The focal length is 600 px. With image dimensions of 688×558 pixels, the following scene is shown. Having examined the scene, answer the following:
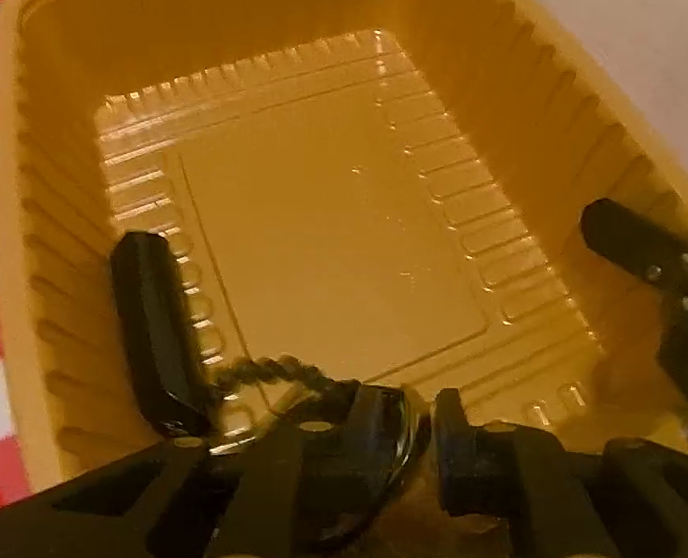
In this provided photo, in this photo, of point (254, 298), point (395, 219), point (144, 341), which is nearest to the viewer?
point (144, 341)

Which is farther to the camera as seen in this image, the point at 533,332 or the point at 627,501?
the point at 533,332

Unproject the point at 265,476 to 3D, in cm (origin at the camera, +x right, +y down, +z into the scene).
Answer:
(-1.2, 2.9, 8.5)

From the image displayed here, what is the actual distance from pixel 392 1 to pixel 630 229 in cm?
17.7

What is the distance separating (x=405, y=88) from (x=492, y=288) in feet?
0.369

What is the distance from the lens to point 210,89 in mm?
271

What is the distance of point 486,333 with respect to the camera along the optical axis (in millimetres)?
228

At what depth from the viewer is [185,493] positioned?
0.266 feet

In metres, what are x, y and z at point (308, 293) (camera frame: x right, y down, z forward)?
(-0.014, 0.005, 0.229)

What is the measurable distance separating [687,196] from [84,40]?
25.7cm

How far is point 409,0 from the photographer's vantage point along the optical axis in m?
0.280

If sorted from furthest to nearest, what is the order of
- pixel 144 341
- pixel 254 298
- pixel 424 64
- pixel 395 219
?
pixel 424 64
pixel 395 219
pixel 254 298
pixel 144 341

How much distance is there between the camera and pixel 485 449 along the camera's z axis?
9.9 cm

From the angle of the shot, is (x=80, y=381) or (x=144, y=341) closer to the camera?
(x=80, y=381)

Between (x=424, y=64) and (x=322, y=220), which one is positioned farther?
(x=424, y=64)

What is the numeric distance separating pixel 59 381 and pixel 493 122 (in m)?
0.205

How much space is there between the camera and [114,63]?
0.252m

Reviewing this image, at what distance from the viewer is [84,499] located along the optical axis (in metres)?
0.077

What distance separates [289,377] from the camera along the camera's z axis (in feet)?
0.690

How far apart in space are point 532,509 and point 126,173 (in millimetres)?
222

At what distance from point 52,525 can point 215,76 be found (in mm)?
247

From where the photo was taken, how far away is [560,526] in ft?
0.220

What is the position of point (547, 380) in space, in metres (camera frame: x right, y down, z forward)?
(0.078, 0.040, 0.220)
